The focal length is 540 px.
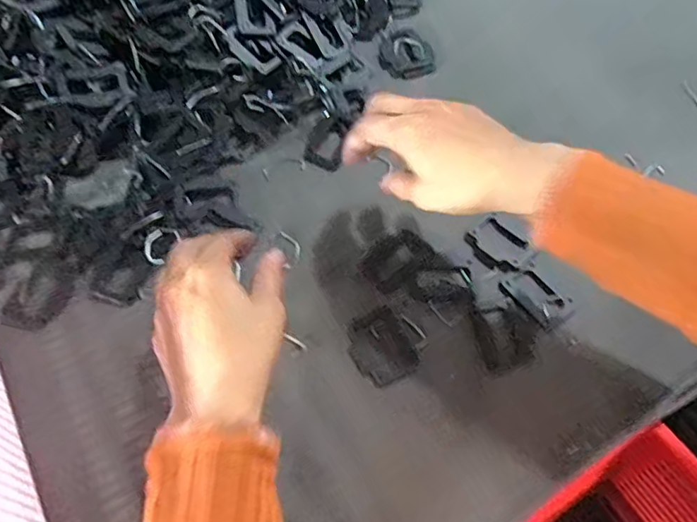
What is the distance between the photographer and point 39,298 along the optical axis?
1.395ft

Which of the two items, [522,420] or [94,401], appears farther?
[94,401]

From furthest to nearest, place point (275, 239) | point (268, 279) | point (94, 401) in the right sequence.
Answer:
point (275, 239)
point (94, 401)
point (268, 279)

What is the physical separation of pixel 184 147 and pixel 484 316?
0.922 feet

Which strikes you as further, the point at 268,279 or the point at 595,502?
the point at 595,502

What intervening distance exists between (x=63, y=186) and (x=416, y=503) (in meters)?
0.377

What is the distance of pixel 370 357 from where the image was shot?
38.0 cm

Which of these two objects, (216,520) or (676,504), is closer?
(216,520)

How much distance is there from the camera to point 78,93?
0.474 meters

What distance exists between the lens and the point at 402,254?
1.360 ft

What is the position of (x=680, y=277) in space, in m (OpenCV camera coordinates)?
(0.169, 0.008, 0.263)

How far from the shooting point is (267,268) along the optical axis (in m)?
0.351

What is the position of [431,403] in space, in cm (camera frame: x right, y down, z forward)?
(5.6, 9.6, 36.0)

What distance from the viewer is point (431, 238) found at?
41.8cm

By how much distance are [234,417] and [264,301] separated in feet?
0.228

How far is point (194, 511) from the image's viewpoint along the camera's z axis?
24.6 centimetres

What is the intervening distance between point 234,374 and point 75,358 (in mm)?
181

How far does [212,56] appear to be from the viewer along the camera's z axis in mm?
485

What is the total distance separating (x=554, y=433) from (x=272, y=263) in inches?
8.45

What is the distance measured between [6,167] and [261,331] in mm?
313

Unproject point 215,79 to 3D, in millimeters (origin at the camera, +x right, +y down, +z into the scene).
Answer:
(-114, -158, 482)

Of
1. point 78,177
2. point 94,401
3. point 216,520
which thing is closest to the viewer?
point 216,520

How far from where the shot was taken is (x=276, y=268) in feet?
1.160
